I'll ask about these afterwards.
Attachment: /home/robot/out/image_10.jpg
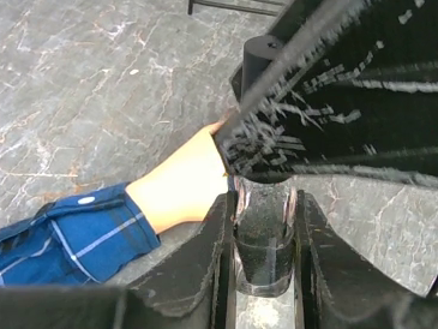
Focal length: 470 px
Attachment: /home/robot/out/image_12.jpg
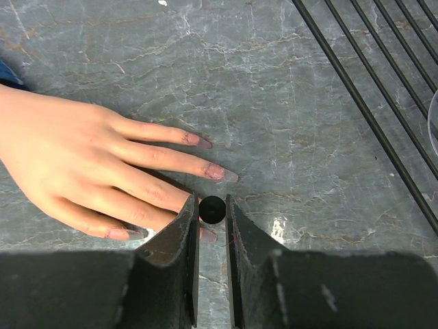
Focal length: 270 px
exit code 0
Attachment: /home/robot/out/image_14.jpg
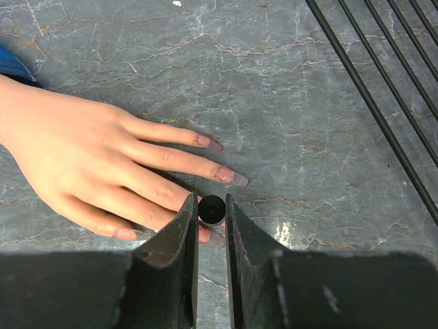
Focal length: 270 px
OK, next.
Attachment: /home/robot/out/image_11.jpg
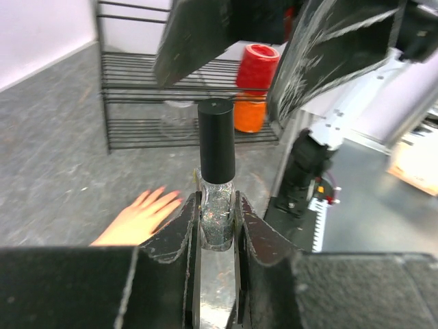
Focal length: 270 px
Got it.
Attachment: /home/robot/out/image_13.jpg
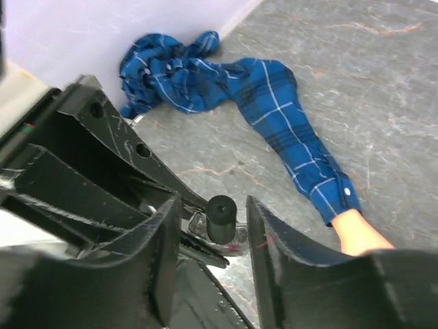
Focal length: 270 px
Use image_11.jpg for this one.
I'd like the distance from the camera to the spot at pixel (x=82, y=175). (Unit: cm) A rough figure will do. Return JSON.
{"result_cm": 55}
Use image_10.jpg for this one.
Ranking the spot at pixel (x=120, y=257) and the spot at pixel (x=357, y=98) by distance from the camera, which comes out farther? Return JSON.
{"result": "spot at pixel (x=120, y=257)"}
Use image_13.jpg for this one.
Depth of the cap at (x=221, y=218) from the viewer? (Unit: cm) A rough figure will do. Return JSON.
{"result_cm": 12}
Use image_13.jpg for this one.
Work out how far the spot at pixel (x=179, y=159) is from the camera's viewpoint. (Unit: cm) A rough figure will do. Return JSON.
{"result_cm": 60}
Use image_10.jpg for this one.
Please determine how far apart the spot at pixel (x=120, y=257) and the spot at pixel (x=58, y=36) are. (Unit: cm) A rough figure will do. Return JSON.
{"result_cm": 25}
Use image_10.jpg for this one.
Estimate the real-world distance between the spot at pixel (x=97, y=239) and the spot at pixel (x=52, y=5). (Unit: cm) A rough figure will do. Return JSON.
{"result_cm": 29}
